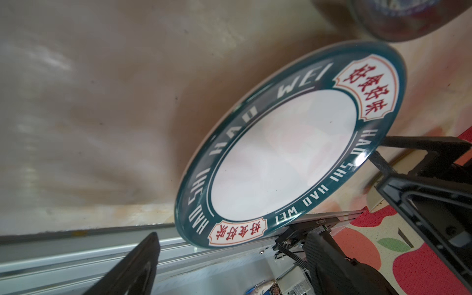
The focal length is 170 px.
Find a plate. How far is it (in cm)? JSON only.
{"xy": [295, 137], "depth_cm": 11.7}
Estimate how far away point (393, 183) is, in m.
0.120
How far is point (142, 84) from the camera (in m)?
0.063
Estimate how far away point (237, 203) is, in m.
0.141
